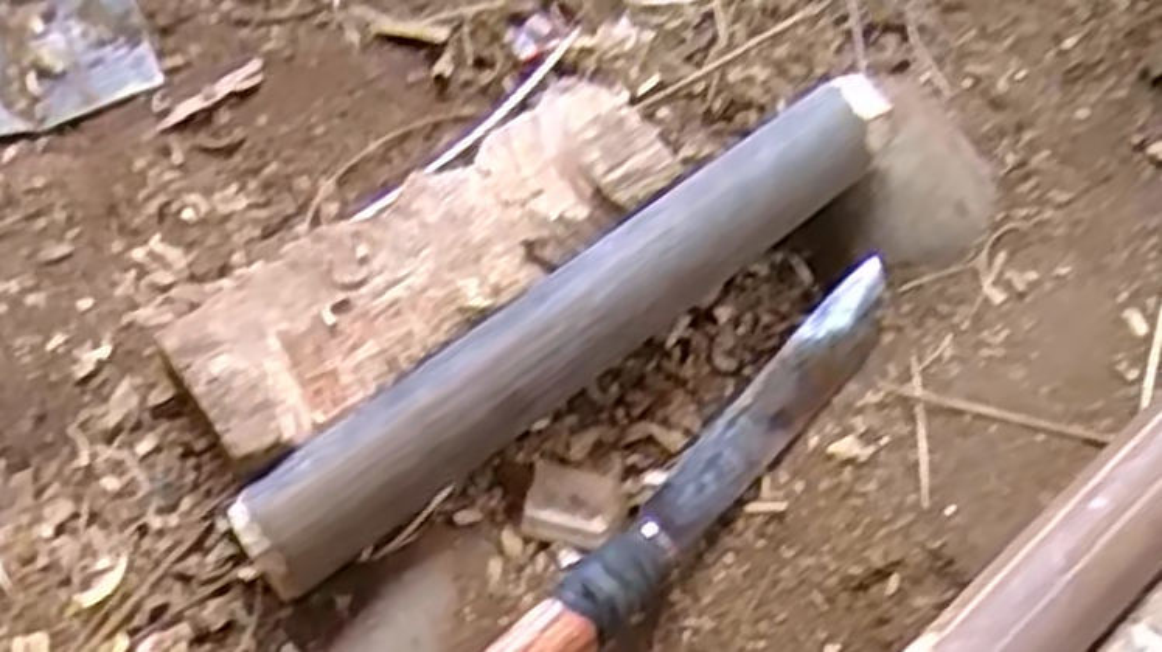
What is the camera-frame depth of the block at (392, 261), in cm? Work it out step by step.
Edge pixels: (198, 409), (638, 114)
True span across the view ≈ 29.6 cm
Apparent span = √((638 - 198)² + (409 - 114)²) = 530 px
Focal length ≈ 1210 px
Depth = focal length · true span / apparent span = 1210 · 29.6 / 530 = 67.6 cm
